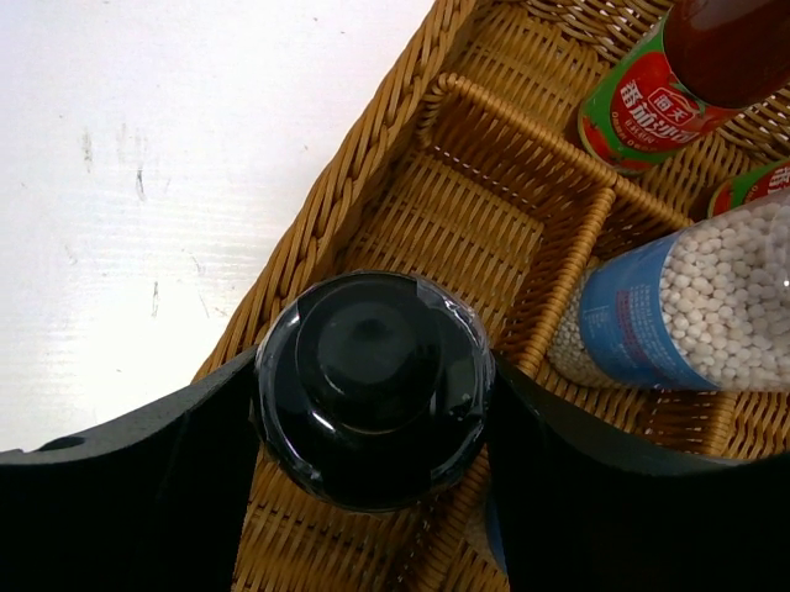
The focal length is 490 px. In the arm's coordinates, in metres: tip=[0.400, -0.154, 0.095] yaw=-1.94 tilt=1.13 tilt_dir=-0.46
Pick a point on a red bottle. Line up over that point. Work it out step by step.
Red bottle: at (714, 58)
Spot straight below the gripper: (373, 356)
Error right in the picture ≈ 0.117 m
Error up in the picture ≈ 0.108 m
Picture right, in the arm's axes = (cos(yaw), sin(yaw)) = (cos(-1.94), sin(-1.94)) = (-0.361, -0.933)
Picture up, in the arm's axes = (-sin(yaw), cos(yaw)) = (0.933, -0.361)
Move = error right × picture right + error up × picture up = 0.117 × (-0.361, -0.933) + 0.108 × (0.933, -0.361) = (0.059, -0.148) m
Target = tip + move = (0.400, -0.154) + (0.059, -0.148) = (0.459, -0.302) m
Distance to move = √(0.059² + (-0.148)²) = 0.159 m
Already lined up (within 0.02 m)? 0.159 ≥ 0.02, so no
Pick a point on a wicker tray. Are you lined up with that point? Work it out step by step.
Wicker tray: at (457, 185)
Spot straight below the gripper: (373, 356)
Error right in the picture ≈ 0.049 m
Error up in the picture ≈ 0.096 m
Picture right, in the arm's axes = (cos(yaw), sin(yaw)) = (cos(-1.94), sin(-1.94)) = (-0.361, -0.933)
Picture up, in the arm's axes = (-sin(yaw), cos(yaw)) = (0.933, -0.361)
Move = error right × picture right + error up × picture up = 0.049 × (-0.361, -0.933) + 0.096 × (0.933, -0.361) = (0.072, -0.080) m
Target = tip + move = (0.400, -0.154) + (0.072, -0.080) = (0.472, -0.234) m
Distance to move = √(0.072² + (-0.080)²) = 0.108 m
Lined up (within 0.02 m)? 0.108 ≥ 0.02, so no
